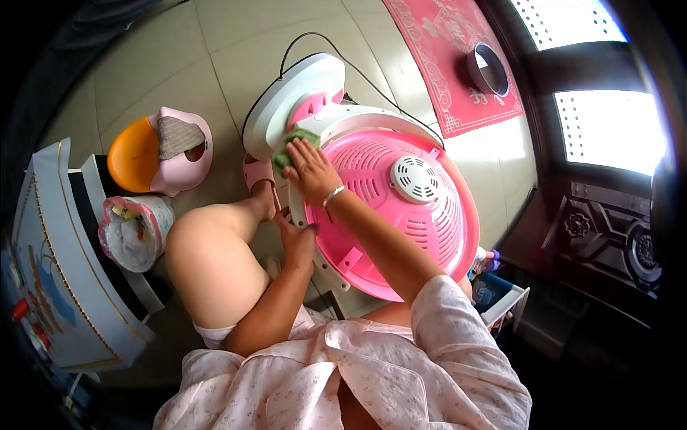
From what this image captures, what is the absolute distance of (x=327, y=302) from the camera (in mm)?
869

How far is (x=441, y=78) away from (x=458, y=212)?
750 mm

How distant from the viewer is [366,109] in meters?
0.56

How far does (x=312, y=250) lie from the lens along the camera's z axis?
0.38m

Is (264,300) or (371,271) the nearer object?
(264,300)

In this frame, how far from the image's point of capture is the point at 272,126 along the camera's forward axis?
1.570 feet

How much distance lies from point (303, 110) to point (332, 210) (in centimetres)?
26.8

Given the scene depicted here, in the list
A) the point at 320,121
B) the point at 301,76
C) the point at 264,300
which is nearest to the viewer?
the point at 264,300

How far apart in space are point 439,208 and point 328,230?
253 mm

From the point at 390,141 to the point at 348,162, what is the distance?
0.14 m

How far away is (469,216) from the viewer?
22.17 inches

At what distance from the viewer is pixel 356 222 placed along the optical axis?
13.91 inches

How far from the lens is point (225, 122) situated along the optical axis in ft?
2.11

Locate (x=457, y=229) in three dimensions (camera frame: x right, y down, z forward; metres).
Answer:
(0.308, 0.045, 0.485)

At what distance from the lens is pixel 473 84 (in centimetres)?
87.2

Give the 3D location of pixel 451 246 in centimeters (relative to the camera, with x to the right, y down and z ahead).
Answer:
(28.1, 8.4, 47.1)

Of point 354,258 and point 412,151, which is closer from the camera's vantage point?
point 354,258

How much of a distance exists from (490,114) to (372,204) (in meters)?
1.16

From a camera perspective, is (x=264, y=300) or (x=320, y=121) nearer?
(x=264, y=300)

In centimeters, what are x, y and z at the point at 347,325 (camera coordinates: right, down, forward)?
(2.2, 18.2, 32.0)

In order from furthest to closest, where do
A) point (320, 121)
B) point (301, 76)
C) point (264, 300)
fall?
point (320, 121)
point (301, 76)
point (264, 300)

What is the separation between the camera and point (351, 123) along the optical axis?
0.56 m

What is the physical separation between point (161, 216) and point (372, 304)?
0.92m
